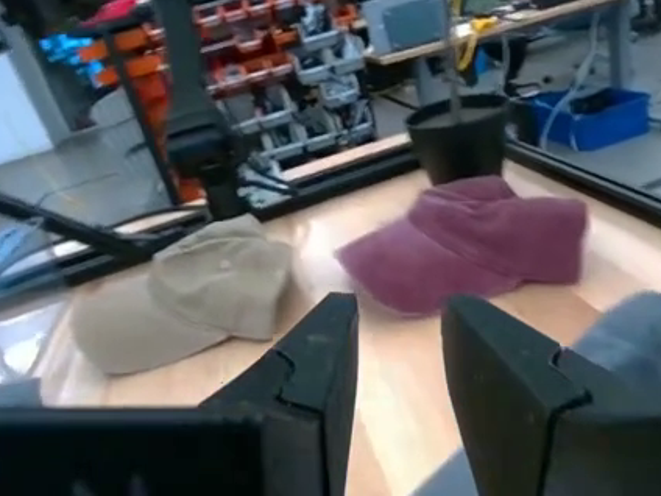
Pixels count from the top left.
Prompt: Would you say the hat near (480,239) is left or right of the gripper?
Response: right

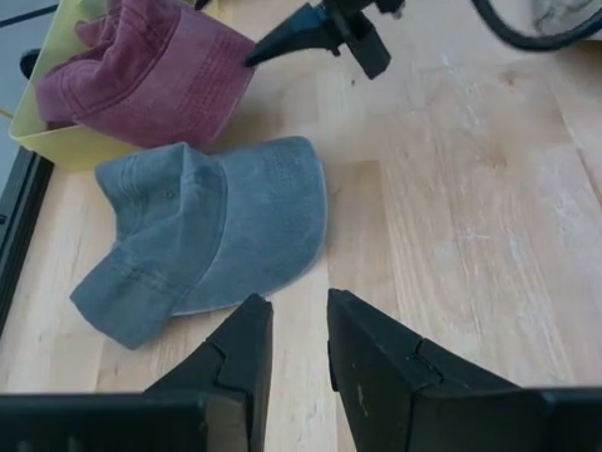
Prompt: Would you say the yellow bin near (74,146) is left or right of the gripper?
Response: left

